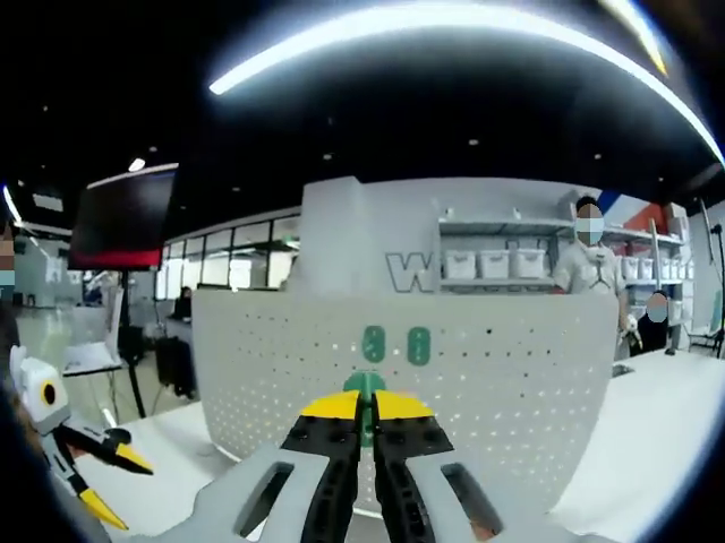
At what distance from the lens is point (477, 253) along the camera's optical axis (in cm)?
198.3

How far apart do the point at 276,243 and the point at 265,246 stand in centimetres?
26.6

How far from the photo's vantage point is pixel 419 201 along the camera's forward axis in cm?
272.5

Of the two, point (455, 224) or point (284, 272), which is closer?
point (455, 224)

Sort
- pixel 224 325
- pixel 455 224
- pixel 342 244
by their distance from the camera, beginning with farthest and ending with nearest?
pixel 342 244 → pixel 455 224 → pixel 224 325

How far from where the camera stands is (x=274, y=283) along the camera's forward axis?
3788mm

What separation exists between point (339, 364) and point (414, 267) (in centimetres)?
247.8

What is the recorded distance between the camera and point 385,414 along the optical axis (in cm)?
8.1

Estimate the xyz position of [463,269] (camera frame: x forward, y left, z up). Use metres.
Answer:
(1.980, -0.849, 0.095)

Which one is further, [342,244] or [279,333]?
[342,244]

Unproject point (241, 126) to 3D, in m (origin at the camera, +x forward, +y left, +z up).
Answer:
(1.879, 1.307, 1.623)

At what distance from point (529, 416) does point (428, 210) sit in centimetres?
271.7

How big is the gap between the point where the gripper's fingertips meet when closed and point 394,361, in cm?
14.2

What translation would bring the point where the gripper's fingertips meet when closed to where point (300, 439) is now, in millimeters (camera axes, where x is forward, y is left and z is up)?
(-66, 32, 5)

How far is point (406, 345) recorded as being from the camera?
0.260 m

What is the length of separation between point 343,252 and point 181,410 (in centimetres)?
244.1

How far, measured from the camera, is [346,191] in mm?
2879

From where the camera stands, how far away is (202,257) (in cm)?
440.7

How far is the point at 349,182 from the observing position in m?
2.876

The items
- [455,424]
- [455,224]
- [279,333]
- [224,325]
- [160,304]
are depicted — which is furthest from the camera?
[160,304]

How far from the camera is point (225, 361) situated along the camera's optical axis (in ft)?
1.173

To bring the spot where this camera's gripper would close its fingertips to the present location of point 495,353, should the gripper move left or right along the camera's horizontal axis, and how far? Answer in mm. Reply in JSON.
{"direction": "right", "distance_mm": 129}

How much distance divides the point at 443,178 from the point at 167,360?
381.1cm

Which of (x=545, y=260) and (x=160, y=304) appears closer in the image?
(x=545, y=260)

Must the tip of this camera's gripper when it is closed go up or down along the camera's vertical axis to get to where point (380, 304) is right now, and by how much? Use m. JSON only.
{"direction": "up", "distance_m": 0.028}

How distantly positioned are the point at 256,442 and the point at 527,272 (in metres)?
2.157

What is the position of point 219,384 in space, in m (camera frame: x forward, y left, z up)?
(0.365, 0.281, -0.198)
